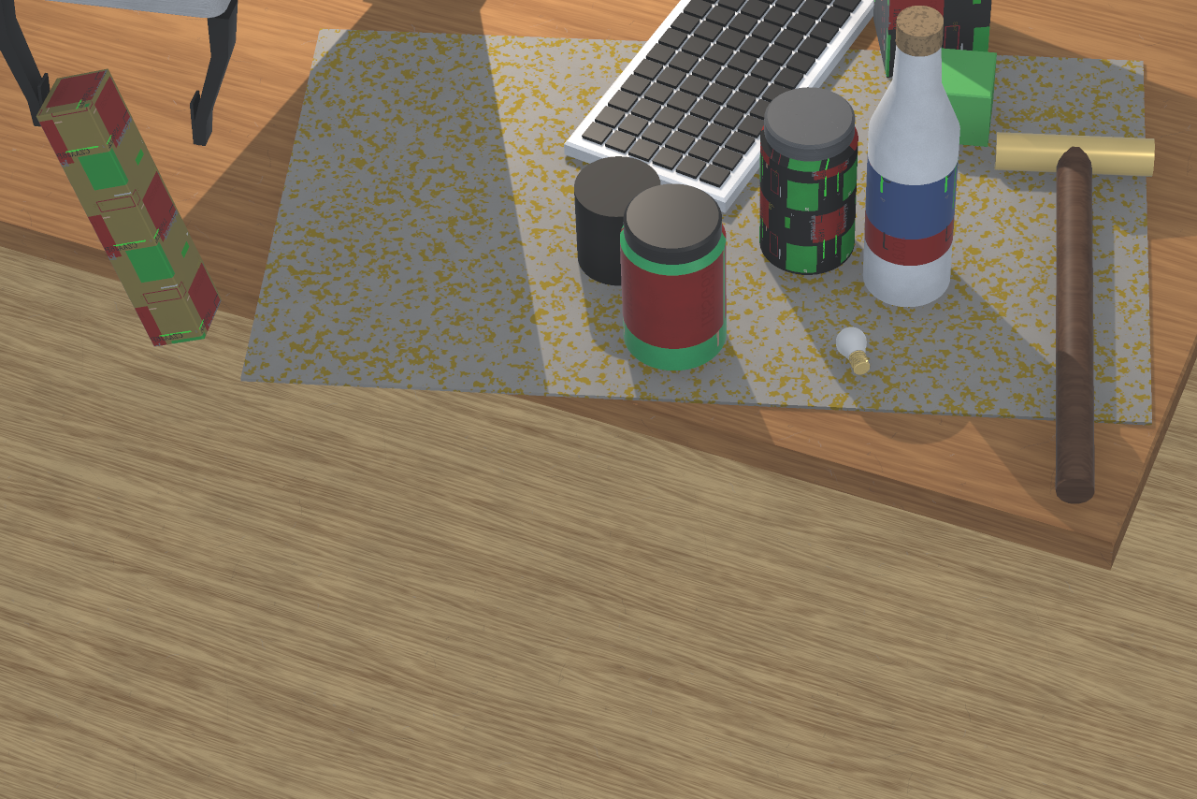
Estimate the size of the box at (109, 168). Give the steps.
Real span ≈ 19.3 cm
Edges: (64, 77), (195, 339)
Span in pixels = √((195 − 64)² + (339 − 77)²) = 293 px
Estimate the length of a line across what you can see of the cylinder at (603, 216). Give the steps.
Real span ≈ 8.4 cm
Edges: (583, 270), (627, 157)
Span in pixels = √((627 − 583)² + (270 − 157)²) = 121 px
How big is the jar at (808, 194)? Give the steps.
Real span ≈ 13.2 cm
Edges: (807, 274), (810, 87)
Span in pixels = √((810 − 807)² + (274 − 87)²) = 187 px
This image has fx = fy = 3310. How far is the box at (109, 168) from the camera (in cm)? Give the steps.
Depth = focal length × real span / span in pixels = 3310 × 19.3 / 293 = 218.0 cm
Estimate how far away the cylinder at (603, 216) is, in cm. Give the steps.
Depth = focal length × real span / span in pixels = 3310 × 8.4 / 121 = 229.8 cm
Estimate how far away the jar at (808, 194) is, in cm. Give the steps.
Depth = focal length × real span / span in pixels = 3310 × 13.2 / 187 = 233.6 cm
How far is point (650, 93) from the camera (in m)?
2.383
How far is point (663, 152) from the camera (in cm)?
234.1
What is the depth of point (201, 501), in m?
3.028
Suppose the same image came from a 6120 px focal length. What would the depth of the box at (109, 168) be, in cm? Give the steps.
Depth = focal length × real span / span in pixels = 6120 × 19.3 / 293 = 403.1 cm
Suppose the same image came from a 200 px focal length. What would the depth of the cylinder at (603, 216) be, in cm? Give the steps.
Depth = focal length × real span / span in pixels = 200 × 8.4 / 121 = 13.9 cm
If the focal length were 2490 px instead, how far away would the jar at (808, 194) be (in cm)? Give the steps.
Depth = focal length × real span / span in pixels = 2490 × 13.2 / 187 = 175.8 cm
